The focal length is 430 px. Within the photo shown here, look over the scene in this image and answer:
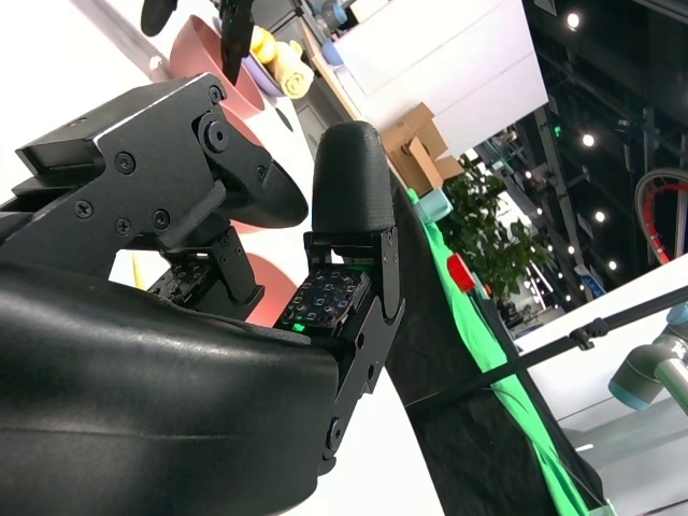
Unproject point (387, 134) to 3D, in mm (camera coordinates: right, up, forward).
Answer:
(221, 688, 2315)

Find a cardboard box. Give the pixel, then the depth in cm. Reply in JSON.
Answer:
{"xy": [414, 131], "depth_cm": 227.0}

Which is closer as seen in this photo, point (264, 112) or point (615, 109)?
point (264, 112)

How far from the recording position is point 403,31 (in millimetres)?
2142

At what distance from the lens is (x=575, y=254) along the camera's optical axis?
189.64 inches

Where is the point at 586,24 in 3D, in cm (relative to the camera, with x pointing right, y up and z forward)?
(214.4, 212.2, 375.1)

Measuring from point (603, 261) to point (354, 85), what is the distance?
3.843 meters

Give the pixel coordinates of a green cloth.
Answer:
(505, 377)

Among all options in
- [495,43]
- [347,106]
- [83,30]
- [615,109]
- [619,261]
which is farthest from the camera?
[619,261]

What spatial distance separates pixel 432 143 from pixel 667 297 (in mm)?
1865

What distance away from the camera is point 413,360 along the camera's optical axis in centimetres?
94.0

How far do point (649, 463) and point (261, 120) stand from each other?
150.9 cm

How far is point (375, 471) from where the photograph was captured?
38.6 cm

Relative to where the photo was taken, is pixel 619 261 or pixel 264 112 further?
pixel 619 261

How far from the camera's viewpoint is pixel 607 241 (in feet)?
15.098

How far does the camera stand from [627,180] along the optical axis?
167.12 inches

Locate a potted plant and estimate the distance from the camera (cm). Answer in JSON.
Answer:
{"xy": [483, 215], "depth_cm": 403.8}

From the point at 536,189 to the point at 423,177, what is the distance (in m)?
3.094

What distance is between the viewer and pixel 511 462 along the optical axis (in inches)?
30.17

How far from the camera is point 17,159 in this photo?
215 mm
